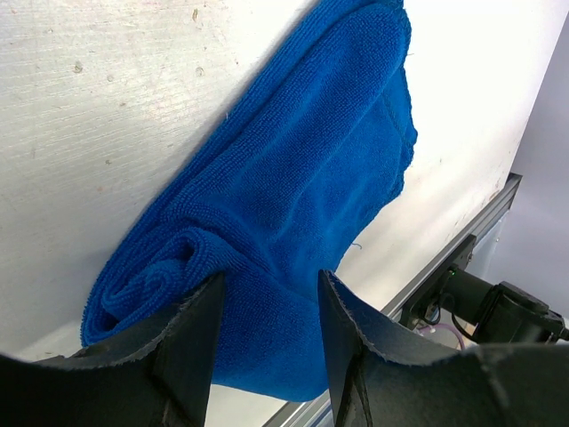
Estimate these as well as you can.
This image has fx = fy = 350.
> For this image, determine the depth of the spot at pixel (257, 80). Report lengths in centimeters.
It's roughly 14.6cm from the lens.
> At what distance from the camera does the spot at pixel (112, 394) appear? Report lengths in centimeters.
Roughly 5.1cm.
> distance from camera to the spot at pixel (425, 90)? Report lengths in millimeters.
The depth is 256mm.
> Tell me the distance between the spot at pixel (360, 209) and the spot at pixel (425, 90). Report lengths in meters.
approx 0.105m
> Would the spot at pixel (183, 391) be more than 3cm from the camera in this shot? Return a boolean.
true
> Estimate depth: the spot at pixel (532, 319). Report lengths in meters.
Roughly 0.399m.
